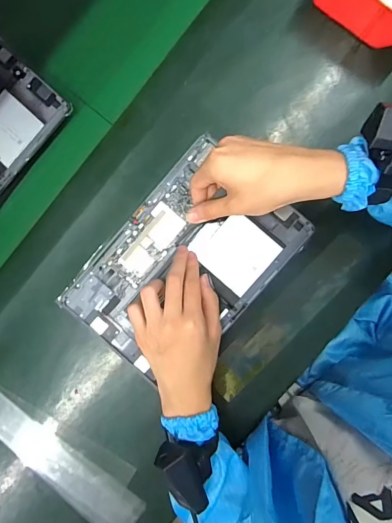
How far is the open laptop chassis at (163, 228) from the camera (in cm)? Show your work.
Endpoints: (290, 207), (140, 372)
True size ≈ 25.4 cm
Apparent size = √((290 − 140)² + (372 − 207)²) = 223 px
Focal length ≈ 350 px
Distance = focal length × true size ÷ apparent size = 350 × 25.4 ÷ 223 = 39.9 cm
